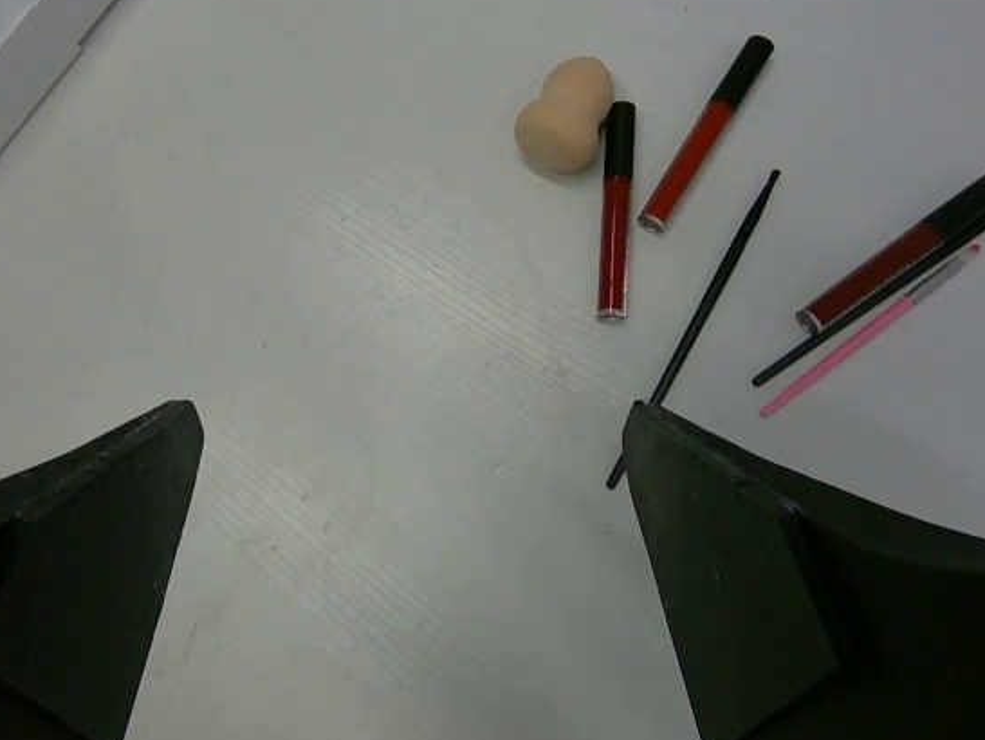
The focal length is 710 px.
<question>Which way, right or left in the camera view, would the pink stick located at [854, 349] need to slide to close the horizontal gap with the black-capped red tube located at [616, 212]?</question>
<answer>left</answer>
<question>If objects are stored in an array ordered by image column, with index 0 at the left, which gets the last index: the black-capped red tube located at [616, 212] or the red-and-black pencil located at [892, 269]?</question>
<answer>the red-and-black pencil</answer>
